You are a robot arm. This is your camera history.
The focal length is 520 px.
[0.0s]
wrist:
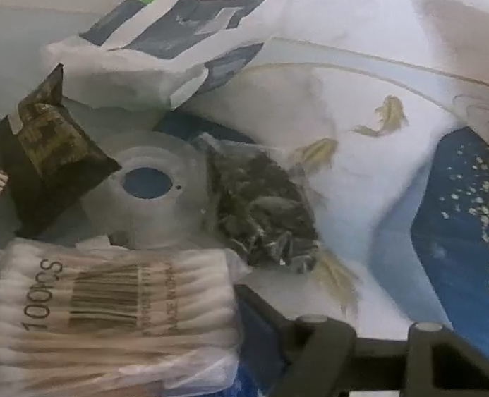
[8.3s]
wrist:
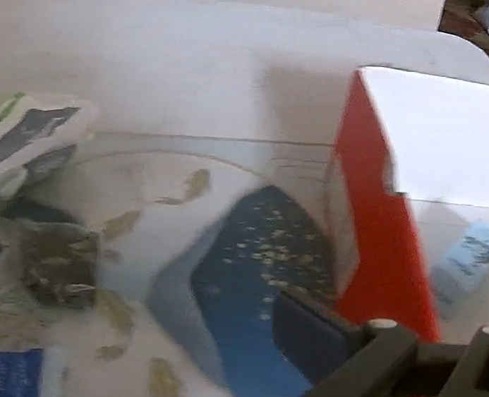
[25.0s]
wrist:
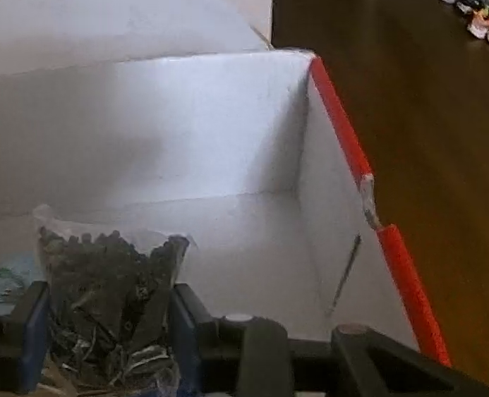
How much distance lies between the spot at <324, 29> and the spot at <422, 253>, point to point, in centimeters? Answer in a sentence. My estimate is 102.4 centimetres.
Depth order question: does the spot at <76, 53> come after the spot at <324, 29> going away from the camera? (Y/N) N.
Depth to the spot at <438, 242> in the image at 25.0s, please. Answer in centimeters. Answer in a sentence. Its depth is about 122.9 centimetres.
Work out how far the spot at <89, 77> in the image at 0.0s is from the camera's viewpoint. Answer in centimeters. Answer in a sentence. The spot at <89, 77> in the image at 0.0s sits about 23.0 centimetres away.
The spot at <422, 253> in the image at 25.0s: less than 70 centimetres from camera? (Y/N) N.
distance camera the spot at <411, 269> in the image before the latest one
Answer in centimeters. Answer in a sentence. It's roughly 21.2 centimetres from the lens.
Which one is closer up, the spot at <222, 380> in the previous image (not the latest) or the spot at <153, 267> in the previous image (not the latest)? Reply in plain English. The spot at <222, 380> in the previous image (not the latest), by the look of it.
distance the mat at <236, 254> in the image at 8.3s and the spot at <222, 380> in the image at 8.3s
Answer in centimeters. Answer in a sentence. That's roughly 8.9 centimetres.
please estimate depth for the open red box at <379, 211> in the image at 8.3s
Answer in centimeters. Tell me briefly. 26.3 centimetres from the camera.
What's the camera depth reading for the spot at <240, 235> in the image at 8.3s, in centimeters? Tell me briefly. 34.9 centimetres or so.
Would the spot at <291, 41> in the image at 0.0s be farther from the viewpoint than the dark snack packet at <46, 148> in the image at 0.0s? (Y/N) Y.
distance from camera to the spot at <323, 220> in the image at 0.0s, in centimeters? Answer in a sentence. The spot at <323, 220> in the image at 0.0s sits about 24.1 centimetres away.
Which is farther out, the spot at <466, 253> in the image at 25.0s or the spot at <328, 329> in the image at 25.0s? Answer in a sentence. The spot at <466, 253> in the image at 25.0s, it's more distant.
